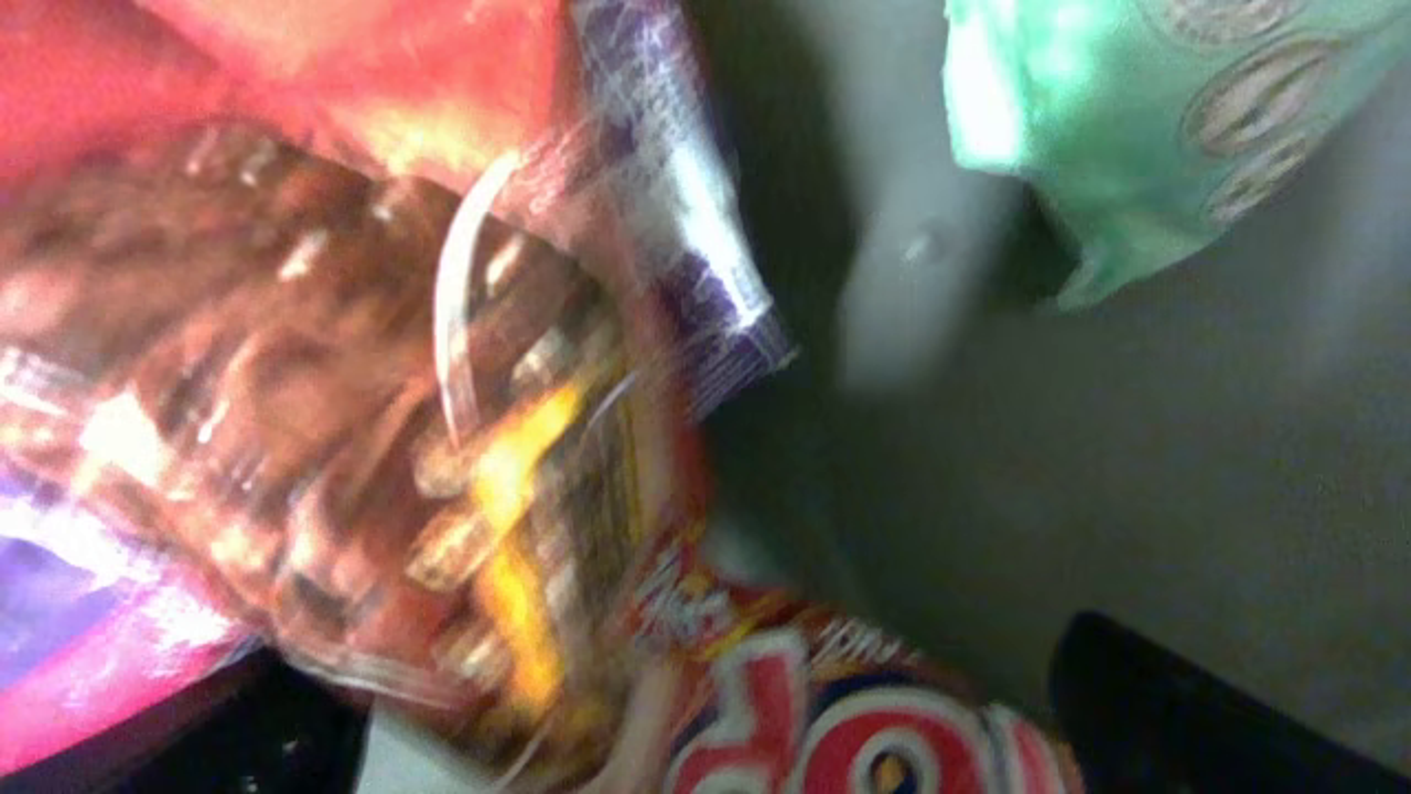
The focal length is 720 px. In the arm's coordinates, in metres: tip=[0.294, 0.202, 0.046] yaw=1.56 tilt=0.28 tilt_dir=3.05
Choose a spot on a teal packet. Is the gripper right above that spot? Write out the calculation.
Teal packet: at (1154, 106)
Going straight down, the gripper lands at: (702, 571)
Gap right in the image ≈ 0.045 m
Gap up in the image ≈ 0.067 m
Image right, in the arm's axes = (cos(yaw), sin(yaw)) = (cos(1.56), sin(1.56)) = (0.011, 1.000)
Image up, in the arm's axes = (-sin(yaw), cos(yaw)) = (-1.000, 0.011)
Move = gap right × image right + gap up × image up = 0.045 × (0.011, 1.000) + 0.067 × (-1.000, 0.011) = (-0.067, 0.046) m
New position = tip + move = (0.294, 0.202) + (-0.067, 0.046) = (0.227, 0.248) m
Distance to move = √((-0.067)² + 0.046²) = 0.081 m
Lined up (within 0.02 m)? 0.081 ≥ 0.02, so no
